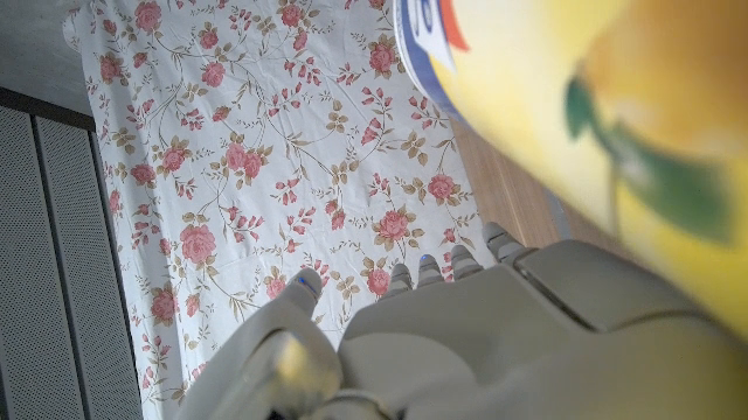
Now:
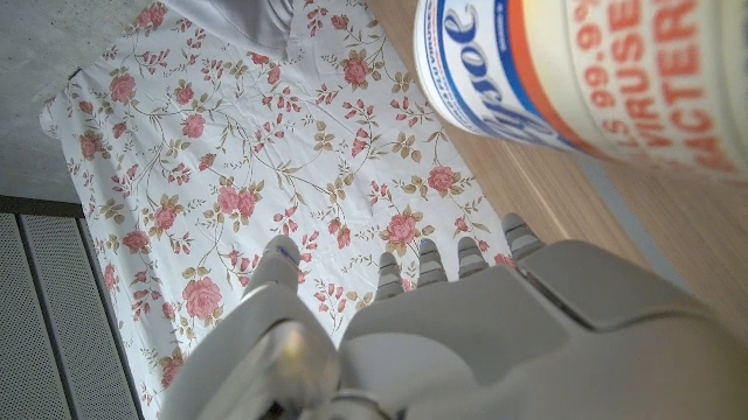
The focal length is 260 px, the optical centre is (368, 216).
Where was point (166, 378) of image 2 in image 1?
[155, 307]
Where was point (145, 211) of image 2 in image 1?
[155, 148]
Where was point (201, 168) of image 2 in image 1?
[214, 119]
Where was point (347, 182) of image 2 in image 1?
[352, 168]
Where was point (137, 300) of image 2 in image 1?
[137, 230]
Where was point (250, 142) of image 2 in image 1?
[266, 105]
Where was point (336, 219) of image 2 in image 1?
[333, 201]
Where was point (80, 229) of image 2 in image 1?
[91, 143]
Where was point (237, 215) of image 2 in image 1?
[242, 173]
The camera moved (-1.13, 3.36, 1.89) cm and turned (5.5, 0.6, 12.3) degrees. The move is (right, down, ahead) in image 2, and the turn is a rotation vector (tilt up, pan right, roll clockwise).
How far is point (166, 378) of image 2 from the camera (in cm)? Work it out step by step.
In image 1: (155, 307)
Lens distortion: small, but non-square pixels can throw off triangulation
Depth by eye ≈ 55.9 cm
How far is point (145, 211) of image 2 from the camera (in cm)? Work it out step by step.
In image 1: (155, 148)
Lens distortion: small
With the camera's turn undone = (155, 148) rotated by (-5.5, -0.6, -12.3) degrees = (146, 220)
Disparity in y = 220 - 211 = 9 px, too small to triangulate
Depth by eye ≈ 62.0 cm
